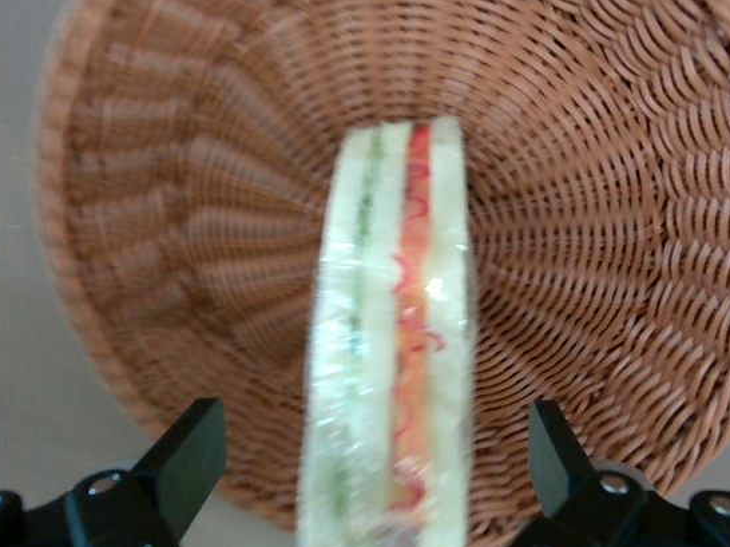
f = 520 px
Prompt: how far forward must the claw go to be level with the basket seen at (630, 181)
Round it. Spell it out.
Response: Six centimetres

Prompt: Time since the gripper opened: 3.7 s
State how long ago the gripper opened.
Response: The gripper opened 3.7 s ago.

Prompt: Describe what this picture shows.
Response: A sandwich in clear wrapping sits in a brown wicker basket, with two black gripper fingers at the bottom of the view.

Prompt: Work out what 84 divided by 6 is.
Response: 84 divided by 6 is 14.

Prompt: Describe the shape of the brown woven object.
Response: It is round, with a curved rim.

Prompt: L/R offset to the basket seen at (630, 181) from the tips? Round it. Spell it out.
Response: Right by ten centimetres

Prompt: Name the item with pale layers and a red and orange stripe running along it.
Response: A wrapped sandwich

